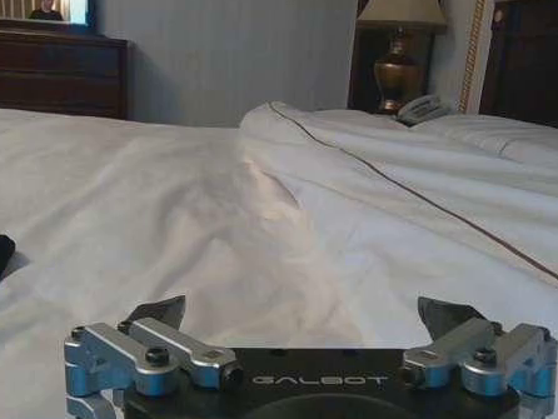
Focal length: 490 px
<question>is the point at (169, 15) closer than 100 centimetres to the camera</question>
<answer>No</answer>
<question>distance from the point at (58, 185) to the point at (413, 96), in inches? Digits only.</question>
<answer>78.3</answer>
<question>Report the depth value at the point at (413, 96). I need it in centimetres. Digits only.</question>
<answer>237.6</answer>
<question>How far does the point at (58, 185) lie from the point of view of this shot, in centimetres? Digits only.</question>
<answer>72.9</answer>
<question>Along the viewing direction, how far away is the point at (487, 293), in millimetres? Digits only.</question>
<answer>352</answer>
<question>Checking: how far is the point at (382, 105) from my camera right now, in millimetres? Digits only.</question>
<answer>2419</answer>
